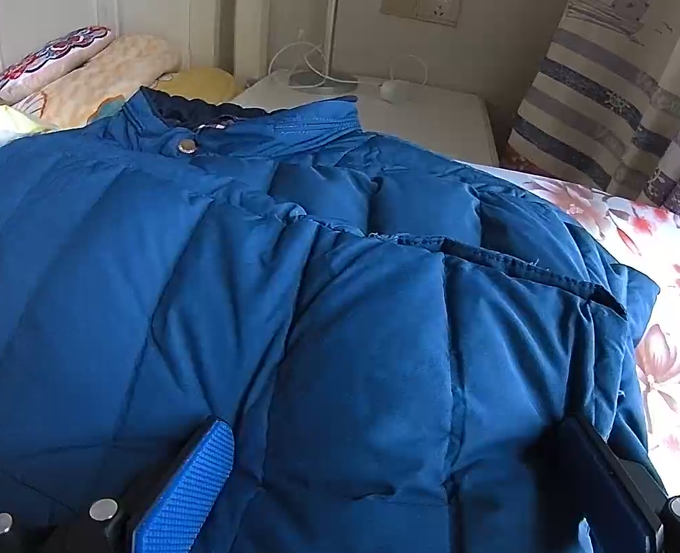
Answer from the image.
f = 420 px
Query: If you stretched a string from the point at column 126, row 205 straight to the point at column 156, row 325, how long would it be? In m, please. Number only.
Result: 0.056
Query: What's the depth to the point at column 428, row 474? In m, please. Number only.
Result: 0.090
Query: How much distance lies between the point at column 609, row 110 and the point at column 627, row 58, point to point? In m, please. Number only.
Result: 0.094
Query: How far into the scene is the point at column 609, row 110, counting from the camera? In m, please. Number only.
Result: 0.516
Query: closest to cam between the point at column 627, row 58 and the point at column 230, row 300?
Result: point at column 230, row 300
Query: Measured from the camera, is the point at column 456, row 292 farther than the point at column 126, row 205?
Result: no
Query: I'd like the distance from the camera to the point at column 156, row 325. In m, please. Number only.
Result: 0.120
